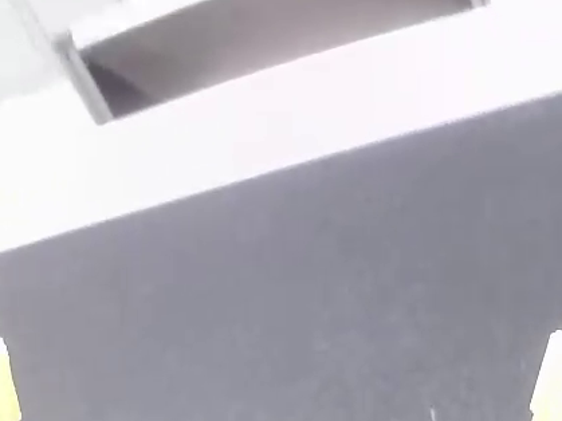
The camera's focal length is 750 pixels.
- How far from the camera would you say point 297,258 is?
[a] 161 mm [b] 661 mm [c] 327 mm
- [b] 661 mm
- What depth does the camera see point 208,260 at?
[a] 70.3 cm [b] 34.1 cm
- [a] 70.3 cm
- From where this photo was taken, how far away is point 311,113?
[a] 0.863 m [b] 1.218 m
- [a] 0.863 m
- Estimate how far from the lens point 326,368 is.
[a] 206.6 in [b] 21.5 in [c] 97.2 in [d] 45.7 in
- [b] 21.5 in
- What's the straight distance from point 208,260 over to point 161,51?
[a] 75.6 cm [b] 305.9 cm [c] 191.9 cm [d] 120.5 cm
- [a] 75.6 cm
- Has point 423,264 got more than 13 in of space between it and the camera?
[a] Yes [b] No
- [a] Yes
